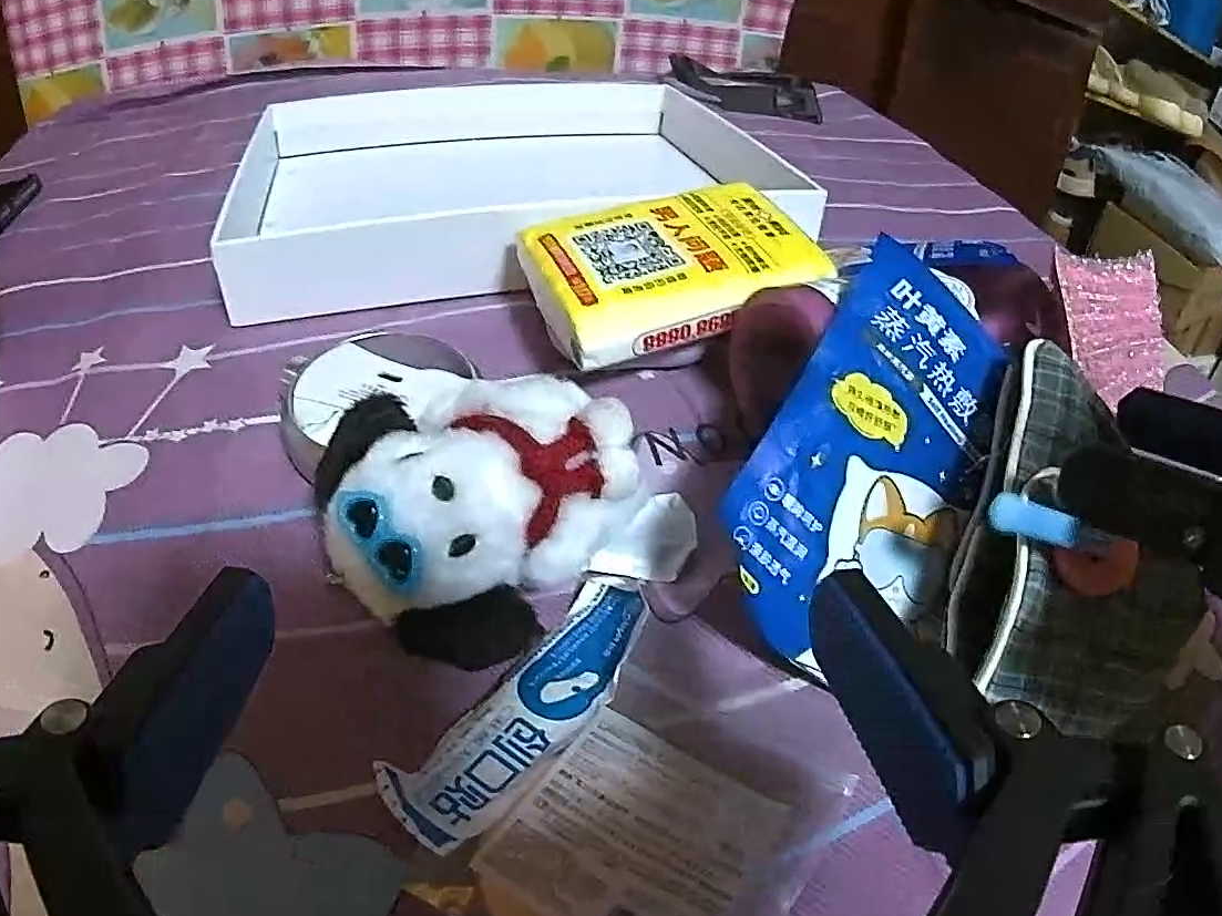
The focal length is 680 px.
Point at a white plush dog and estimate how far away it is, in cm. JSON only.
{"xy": [496, 495], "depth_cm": 15.4}
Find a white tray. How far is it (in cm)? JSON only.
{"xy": [360, 199], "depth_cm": 35.2}
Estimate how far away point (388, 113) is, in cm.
39.7
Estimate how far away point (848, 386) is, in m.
0.169
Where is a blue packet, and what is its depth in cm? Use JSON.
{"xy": [859, 465], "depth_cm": 16.2}
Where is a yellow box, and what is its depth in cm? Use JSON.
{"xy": [649, 275], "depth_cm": 22.2}
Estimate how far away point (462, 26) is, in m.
0.556
